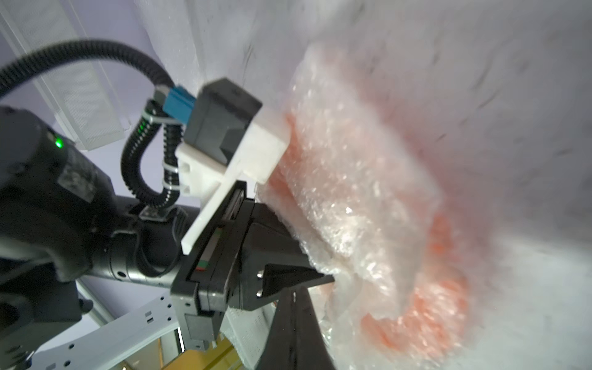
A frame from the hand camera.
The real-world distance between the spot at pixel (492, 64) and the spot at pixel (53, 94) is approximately 61.2 centimetres.
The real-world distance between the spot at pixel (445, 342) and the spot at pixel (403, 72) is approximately 12.7 centimetres.
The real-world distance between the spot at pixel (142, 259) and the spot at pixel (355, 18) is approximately 17.5 centimetres.
